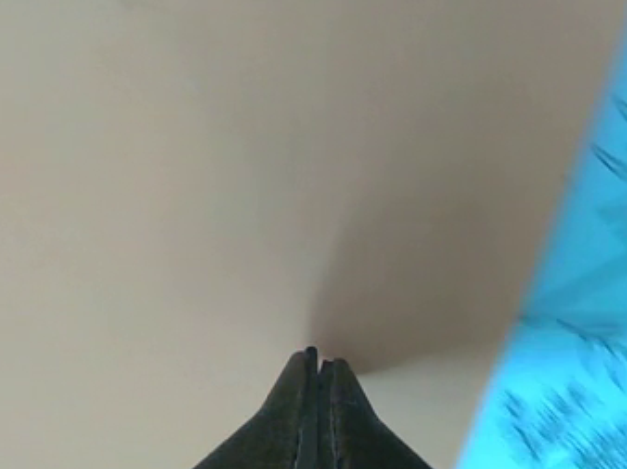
Point (557, 408): how much farther than point (611, 165)? Answer: Estimated 0.9 in.
From the camera's point of view, is point (342, 82) or point (158, 453) farther away? Answer: The farther one is point (158, 453).
I'm trying to figure out if point (371, 401) or point (590, 117) is closer to the camera. Which? Answer: Point (590, 117).
If I'm looking through this camera, how far away is point (355, 408)? Answer: 4.3 in, roughly.
How far does point (611, 165) sit from point (557, 408)? Answer: My estimate is 2.0 in.
How far does point (342, 82) sit from point (590, 117)? Answer: Somewhere around 1.6 in.
Distance, point (355, 408) to point (158, 453)? Answer: That's roughly 4.0 in.
